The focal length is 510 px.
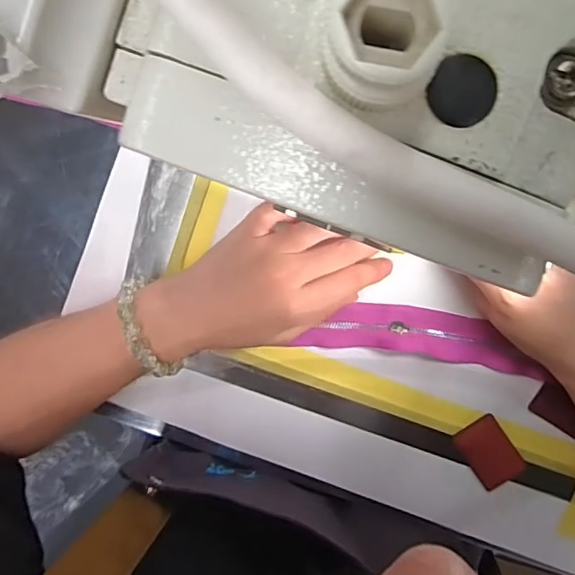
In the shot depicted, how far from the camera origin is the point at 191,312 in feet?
1.065

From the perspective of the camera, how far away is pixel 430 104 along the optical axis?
0.084m

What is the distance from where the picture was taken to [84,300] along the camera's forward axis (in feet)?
1.262

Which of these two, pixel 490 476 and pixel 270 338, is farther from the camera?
pixel 490 476

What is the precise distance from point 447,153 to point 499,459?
347 millimetres

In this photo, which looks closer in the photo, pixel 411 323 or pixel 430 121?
pixel 430 121

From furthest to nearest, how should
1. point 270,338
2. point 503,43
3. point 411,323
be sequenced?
point 411,323, point 270,338, point 503,43

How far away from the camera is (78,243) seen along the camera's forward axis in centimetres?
37.3

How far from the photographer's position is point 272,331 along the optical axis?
31.4 cm

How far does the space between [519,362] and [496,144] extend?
313 millimetres

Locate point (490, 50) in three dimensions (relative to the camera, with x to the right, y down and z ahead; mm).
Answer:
(36, -42, 81)

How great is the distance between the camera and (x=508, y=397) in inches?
14.51

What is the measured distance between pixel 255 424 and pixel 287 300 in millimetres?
154

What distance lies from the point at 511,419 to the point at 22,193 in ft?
1.248

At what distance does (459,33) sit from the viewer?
0.081 meters

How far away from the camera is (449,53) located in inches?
3.21

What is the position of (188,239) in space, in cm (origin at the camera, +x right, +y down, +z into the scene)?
(-6.7, -3.5, 36.3)

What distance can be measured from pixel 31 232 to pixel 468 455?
349 mm

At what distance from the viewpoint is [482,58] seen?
81 mm

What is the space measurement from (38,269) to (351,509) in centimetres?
28.1

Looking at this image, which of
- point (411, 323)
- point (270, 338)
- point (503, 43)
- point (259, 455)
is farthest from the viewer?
point (259, 455)

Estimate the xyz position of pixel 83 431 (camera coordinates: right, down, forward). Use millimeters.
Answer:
(-221, 153, 626)

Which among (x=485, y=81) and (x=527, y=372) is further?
(x=527, y=372)
